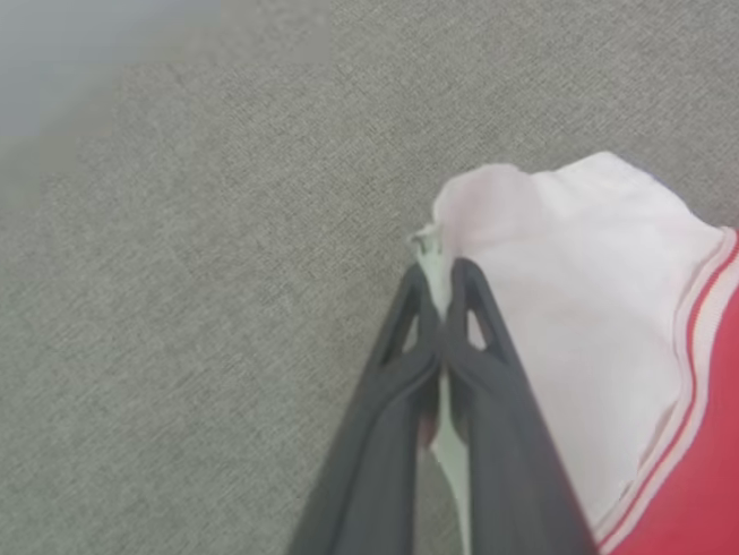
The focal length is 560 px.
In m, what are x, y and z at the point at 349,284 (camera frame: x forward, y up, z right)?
(0.216, -0.002, -0.007)

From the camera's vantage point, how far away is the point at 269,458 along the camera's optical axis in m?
0.206

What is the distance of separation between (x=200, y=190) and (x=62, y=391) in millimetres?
90

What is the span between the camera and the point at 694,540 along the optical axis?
17.0 cm

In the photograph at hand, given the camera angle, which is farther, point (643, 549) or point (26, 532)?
point (26, 532)

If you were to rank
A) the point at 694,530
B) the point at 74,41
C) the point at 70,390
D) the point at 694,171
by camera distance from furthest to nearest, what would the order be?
1. the point at 74,41
2. the point at 70,390
3. the point at 694,171
4. the point at 694,530

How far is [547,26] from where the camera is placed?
0.230 meters

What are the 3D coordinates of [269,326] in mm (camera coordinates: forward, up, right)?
(219, -18, -36)

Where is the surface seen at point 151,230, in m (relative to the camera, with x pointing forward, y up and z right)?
(0.244, 0.020, -0.087)

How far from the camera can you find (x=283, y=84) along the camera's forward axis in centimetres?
25.2

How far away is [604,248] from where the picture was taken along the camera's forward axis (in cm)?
17.8

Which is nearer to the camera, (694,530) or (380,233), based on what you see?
(694,530)

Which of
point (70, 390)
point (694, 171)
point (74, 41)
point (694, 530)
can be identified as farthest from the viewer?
point (74, 41)

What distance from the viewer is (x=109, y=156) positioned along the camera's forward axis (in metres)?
0.262

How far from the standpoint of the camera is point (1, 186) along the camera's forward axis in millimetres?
274

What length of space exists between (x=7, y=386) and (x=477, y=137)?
0.672 ft

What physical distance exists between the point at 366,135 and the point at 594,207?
10.0 centimetres

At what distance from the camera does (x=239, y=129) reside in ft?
0.817

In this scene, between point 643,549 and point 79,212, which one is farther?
point 79,212

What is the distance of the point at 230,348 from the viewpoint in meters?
0.220

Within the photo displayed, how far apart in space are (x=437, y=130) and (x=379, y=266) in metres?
0.062

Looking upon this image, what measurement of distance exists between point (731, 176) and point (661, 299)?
0.218 feet

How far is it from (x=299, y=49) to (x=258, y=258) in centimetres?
10.1
